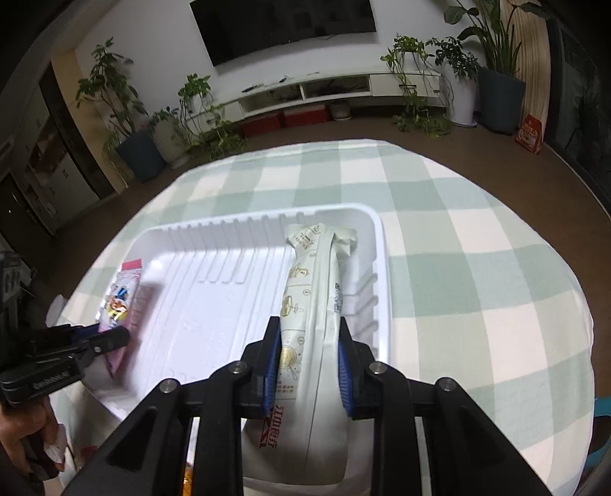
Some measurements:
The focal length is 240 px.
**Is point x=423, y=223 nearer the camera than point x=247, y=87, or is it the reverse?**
Point x=423, y=223

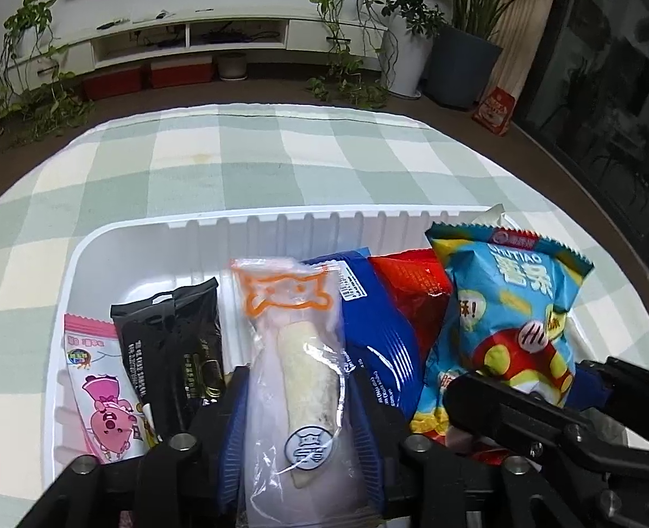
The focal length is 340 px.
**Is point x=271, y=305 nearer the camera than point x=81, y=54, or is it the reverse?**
Point x=271, y=305

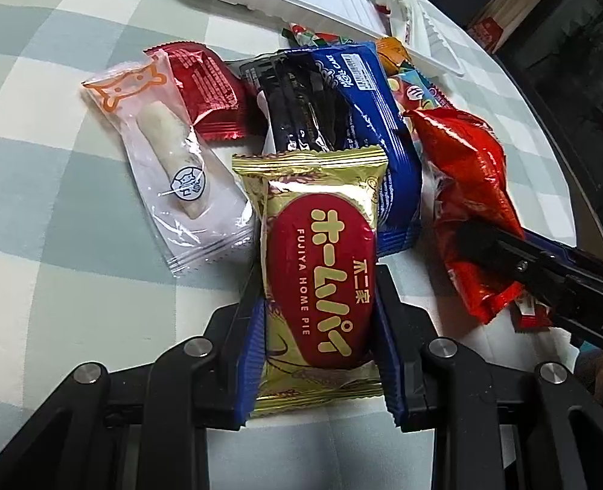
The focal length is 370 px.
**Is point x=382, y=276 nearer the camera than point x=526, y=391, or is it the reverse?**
Point x=526, y=391

